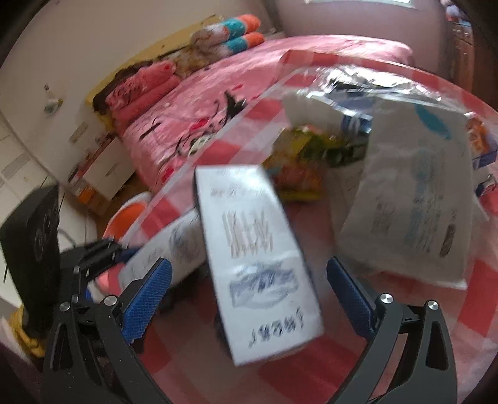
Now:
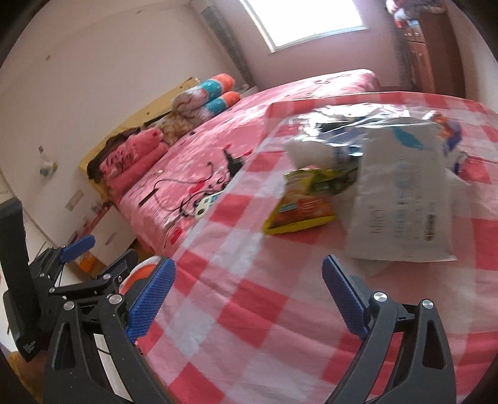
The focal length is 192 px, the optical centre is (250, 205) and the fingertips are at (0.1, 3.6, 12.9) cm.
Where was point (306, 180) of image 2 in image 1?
[300, 142]
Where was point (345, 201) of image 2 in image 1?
[341, 179]
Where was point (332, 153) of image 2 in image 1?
[340, 120]
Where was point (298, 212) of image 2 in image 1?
[280, 180]
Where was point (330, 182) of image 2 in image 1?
[331, 152]
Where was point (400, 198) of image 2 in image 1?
[415, 193]
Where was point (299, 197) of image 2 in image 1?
[284, 162]
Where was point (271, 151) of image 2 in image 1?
[276, 100]
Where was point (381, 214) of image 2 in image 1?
[390, 209]
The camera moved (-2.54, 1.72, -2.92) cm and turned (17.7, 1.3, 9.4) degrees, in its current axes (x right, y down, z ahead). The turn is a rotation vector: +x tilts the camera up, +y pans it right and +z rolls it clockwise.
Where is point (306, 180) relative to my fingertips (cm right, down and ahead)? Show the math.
In image 1: (300, 142)
Lens distortion: small
With the camera's turn undone = (300, 142) rotated by (-17.7, -1.3, -9.4) degrees = (287, 197)
Disparity in x = 287 − 306 = -19 px
Pixels from centre = 287 − 250 = 37 px
Depth = (focal length × move right − pixels from centre × move ahead) ÷ disparity = (192 × (-2.54) − 37 × (-2.92)) ÷ (-19) = (-487.68 − (-108.04)) ÷ (-19) = -379.64 ÷ (-19) = 20.0 cm
Right of the camera ≈ 6.0 cm
Down from the camera ≈ -2.8 cm
From the fingertips = (right, down, depth) − fingertips = (6.0, -2.8, 20.0) − (0.1, 3.6, 12.9) = (5.9, -6.4, 7.1) cm
Between the fingers? no
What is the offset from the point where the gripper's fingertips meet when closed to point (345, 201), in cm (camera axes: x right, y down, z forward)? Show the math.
In image 1: (341, 179)
Lens distortion: too large to triangulate
Depth ≈ 17.7 cm
Right of the camera ≈ 9.5 cm
Down from the camera ≈ -0.5 cm
From the fingertips = (right, down, depth) − fingertips = (9.5, -0.5, 17.7) − (0.1, 3.6, 12.9) = (9.4, -4.1, 4.8) cm
Between the fingers? no
